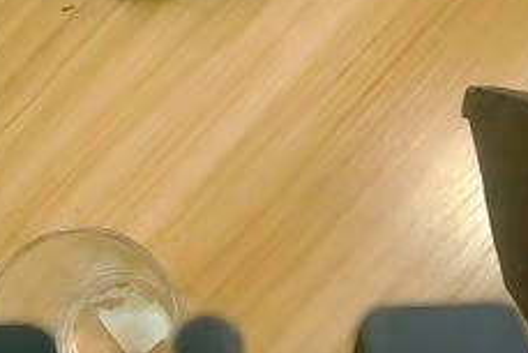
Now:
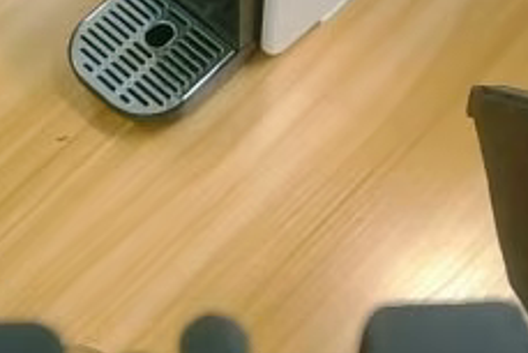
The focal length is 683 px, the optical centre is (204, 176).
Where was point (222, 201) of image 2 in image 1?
[256, 66]
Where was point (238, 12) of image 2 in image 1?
out of view
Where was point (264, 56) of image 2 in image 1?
out of view
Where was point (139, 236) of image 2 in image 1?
[163, 111]
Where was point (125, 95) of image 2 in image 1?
out of view
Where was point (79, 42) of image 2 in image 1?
out of view
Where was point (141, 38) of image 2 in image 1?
out of view
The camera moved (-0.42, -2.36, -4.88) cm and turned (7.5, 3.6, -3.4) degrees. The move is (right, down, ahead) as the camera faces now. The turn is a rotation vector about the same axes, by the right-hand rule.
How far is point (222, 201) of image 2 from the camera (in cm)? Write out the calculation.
In image 1: (256, 66)
Lens distortion: small
With the camera's turn undone = (256, 66) rotated by (-7.5, -3.6, 3.4) degrees = (216, 158)
Shift in y = 158 − 201 = -43 px
Pixels from centre = 158 − 176 = -18 px
Depth = (focal length × move down − pixels from centre × move ahead) / shift = (683 × (-2.36) − (-18) × (-4.88)) / (-43) = (-1611.88 − 87.84) / (-43) = -1699.72 / (-43) = 39.5 cm
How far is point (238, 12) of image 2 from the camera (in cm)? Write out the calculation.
In image 1: out of view, so can't triangulate
Depth by eye ≈ 36.6 cm
